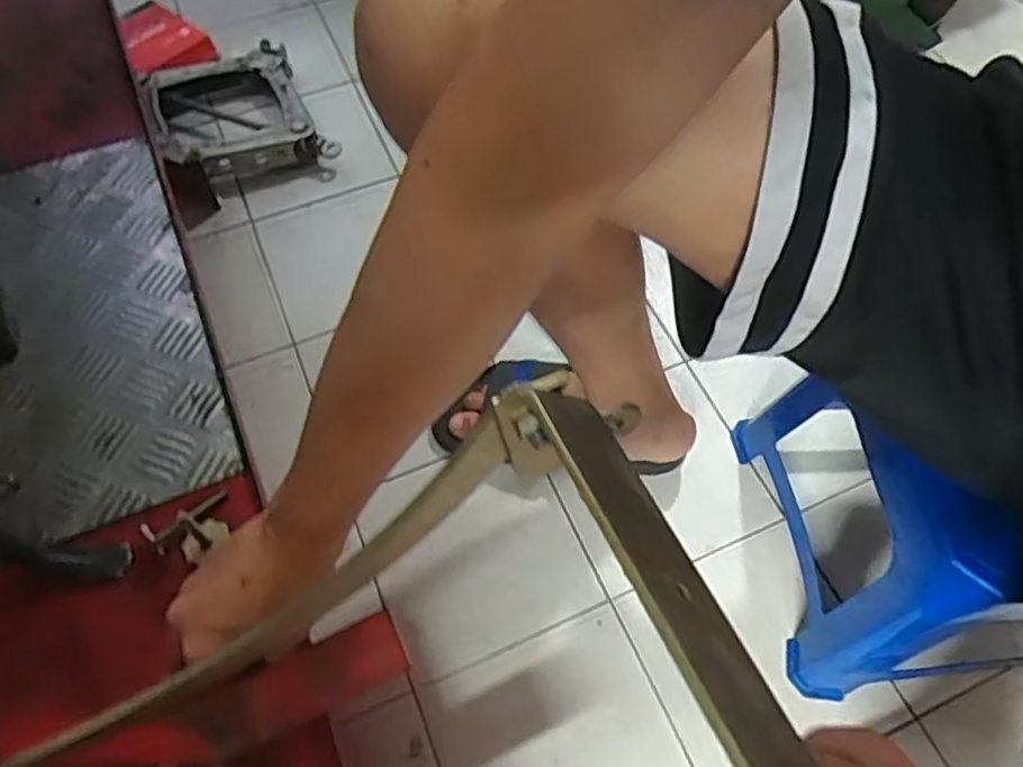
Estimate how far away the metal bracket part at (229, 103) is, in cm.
95.1
